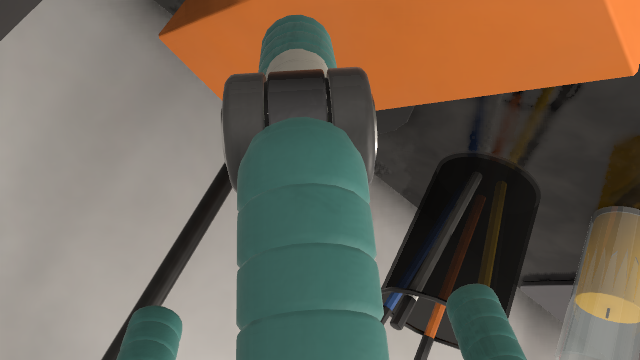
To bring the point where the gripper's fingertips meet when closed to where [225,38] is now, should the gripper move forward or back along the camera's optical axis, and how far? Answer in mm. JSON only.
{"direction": "forward", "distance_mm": 44}

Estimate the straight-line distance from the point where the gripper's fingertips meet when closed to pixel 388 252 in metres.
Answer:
0.463

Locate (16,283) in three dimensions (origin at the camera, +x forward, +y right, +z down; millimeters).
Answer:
(409, -225, 77)

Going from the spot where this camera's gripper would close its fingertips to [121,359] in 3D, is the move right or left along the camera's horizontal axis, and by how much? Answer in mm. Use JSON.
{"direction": "left", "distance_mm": 45}

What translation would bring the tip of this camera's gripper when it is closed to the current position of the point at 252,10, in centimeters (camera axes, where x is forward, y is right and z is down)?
(2.6, -1.7, -6.6)

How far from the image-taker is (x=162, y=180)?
1.568 feet

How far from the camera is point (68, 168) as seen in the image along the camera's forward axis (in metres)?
0.442

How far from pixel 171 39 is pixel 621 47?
138mm

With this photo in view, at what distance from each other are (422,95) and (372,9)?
1.22 inches

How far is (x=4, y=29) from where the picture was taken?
0.818 ft

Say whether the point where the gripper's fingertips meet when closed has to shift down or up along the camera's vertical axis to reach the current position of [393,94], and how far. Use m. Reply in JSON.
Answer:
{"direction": "up", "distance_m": 0.043}

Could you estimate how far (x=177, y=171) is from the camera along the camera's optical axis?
0.486 meters

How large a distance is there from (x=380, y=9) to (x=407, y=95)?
3.1cm

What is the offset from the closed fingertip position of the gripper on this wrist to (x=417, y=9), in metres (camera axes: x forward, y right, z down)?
(-0.001, 0.025, -0.058)

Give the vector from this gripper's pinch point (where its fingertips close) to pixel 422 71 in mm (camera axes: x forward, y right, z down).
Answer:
(16, 30, -47)

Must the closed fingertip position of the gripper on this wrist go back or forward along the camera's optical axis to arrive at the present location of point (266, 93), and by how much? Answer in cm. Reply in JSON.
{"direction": "back", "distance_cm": 7.2}

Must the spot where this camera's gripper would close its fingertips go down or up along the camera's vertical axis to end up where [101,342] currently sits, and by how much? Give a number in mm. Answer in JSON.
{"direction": "down", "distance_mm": 109}

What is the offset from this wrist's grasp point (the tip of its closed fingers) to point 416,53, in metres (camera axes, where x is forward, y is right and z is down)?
(0.012, 0.027, -0.050)

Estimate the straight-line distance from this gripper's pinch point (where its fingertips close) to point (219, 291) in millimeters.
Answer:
373

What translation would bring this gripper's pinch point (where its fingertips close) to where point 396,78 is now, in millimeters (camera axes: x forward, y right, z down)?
(23, 24, -46)
